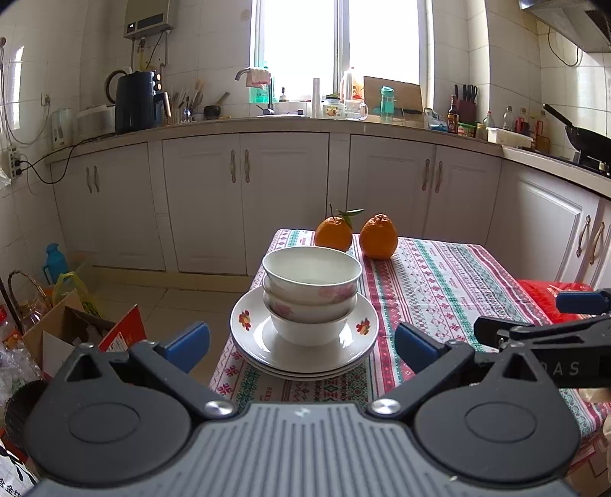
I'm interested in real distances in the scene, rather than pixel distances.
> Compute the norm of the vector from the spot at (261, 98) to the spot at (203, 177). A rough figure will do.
2 feet
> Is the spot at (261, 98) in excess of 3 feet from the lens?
yes
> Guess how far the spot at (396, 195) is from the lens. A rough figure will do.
4 feet
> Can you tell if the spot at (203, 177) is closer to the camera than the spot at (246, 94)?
yes
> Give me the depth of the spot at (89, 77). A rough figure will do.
4 feet
